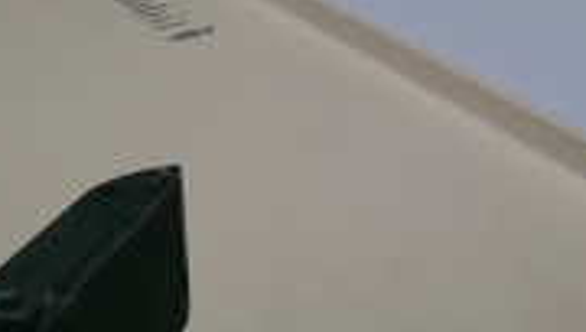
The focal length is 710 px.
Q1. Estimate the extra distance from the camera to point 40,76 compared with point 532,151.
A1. 7.3 cm.

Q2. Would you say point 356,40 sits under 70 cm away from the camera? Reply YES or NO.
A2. YES.

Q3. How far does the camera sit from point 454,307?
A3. 19.4 cm.

